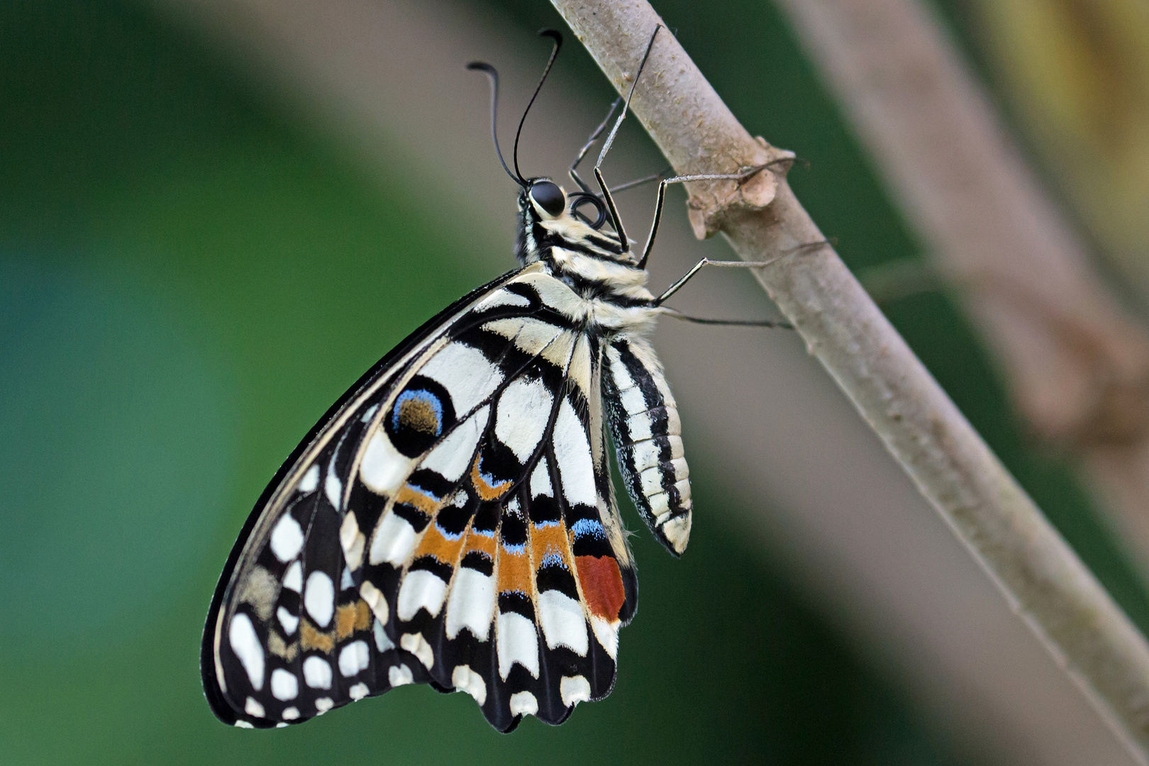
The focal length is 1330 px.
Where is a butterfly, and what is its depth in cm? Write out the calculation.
Location: (472, 494)
Endpoints: (287, 723), (689, 178)
Size in the image = sqrt((689 - 287)^2 + (723 - 178)^2) = 677 px
True size: about 5.3 cm
Depth = focal length * true size / size in the image = 1330 * 5.3 / 677 = 10.4 cm
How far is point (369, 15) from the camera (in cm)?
13.1
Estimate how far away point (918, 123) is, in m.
0.102
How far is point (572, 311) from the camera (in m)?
0.108
